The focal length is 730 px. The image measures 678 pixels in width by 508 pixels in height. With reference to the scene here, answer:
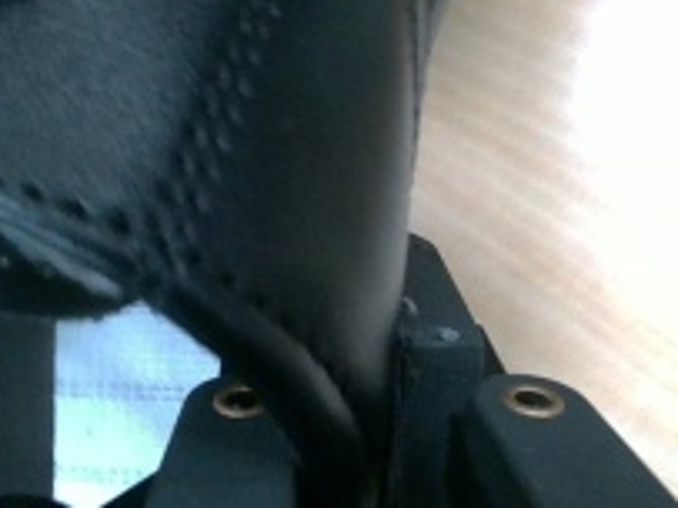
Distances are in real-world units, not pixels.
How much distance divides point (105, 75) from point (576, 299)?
0.16 meters

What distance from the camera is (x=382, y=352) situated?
0.08 meters

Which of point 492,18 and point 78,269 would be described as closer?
point 78,269

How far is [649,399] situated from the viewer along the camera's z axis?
187 mm

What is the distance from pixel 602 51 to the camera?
0.20m

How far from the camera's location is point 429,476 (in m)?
0.08

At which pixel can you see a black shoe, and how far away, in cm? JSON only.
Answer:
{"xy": [81, 98], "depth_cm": 6.1}

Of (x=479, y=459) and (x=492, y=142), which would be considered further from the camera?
(x=492, y=142)

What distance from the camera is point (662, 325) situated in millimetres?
187

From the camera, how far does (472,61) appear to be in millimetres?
209

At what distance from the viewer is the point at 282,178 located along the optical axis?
0.228 ft

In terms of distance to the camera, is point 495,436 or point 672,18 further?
point 672,18

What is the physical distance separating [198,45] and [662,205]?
0.15m

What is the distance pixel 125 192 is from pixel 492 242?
15.8 cm

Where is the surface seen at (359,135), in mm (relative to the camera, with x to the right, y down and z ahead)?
(2, -13, 80)

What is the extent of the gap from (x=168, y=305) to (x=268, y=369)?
0.036ft

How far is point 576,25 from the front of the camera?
19.8 centimetres

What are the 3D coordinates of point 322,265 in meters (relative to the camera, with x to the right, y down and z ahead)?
(-0.002, 0.001, 0.072)
